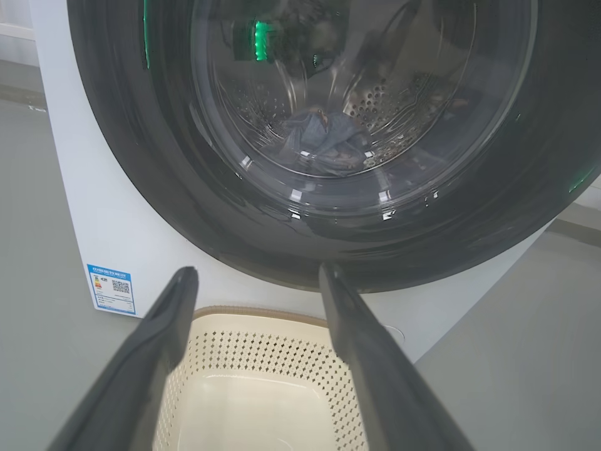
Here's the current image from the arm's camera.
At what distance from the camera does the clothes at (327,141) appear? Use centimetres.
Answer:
About 36.5 centimetres.
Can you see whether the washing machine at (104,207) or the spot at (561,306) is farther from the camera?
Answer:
Probably the spot at (561,306).
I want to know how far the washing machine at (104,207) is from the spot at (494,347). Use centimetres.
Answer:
I get 75.8 centimetres.
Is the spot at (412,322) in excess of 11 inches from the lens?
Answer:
Yes.
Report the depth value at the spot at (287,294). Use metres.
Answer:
Its depth is about 0.446 metres.
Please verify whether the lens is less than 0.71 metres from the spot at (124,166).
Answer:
Yes.
